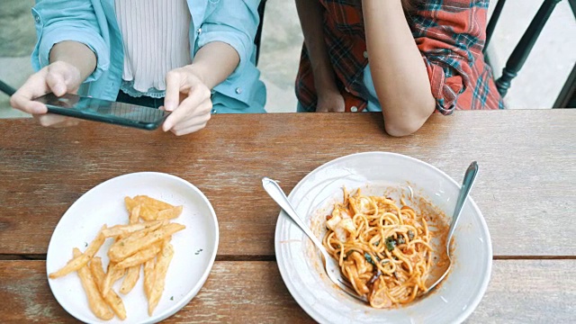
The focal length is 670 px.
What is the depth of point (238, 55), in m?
1.021
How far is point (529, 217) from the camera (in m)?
0.769
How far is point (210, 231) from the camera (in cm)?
75.4
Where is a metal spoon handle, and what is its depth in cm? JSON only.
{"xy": [290, 210], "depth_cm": 75.3}
